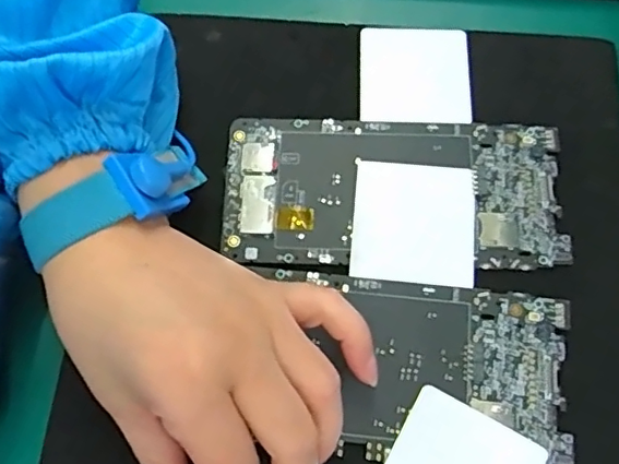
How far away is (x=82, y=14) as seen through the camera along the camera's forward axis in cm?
25.5

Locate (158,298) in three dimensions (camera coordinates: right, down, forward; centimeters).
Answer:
(-5.2, 2.3, 21.2)

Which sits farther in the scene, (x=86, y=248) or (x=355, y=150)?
(x=355, y=150)

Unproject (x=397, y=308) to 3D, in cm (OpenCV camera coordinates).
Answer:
(3.8, 3.3, 26.4)

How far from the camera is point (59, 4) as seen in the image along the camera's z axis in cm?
24.5

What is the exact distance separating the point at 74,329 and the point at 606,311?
217 millimetres

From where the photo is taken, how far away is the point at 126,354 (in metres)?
0.206

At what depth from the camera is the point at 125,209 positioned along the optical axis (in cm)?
23.0

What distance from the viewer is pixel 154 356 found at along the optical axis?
200 millimetres

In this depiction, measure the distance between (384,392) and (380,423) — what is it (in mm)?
12

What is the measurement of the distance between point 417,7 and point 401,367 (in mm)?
206

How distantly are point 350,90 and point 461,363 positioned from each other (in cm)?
14.3

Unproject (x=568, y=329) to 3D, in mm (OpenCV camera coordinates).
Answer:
(110, 41, 261)

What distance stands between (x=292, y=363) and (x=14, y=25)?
16.4 centimetres

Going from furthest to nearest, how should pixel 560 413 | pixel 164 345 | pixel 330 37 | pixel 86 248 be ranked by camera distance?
1. pixel 330 37
2. pixel 560 413
3. pixel 86 248
4. pixel 164 345

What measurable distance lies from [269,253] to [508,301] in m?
0.106

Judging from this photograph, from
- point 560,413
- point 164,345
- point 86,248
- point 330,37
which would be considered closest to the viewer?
point 164,345

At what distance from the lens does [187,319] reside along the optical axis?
8.13 inches

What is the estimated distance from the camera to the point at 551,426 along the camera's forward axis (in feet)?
0.816

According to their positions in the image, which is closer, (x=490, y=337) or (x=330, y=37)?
(x=490, y=337)

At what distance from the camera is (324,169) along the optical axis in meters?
0.291

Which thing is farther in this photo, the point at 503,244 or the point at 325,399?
the point at 503,244

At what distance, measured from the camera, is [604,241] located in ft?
0.912
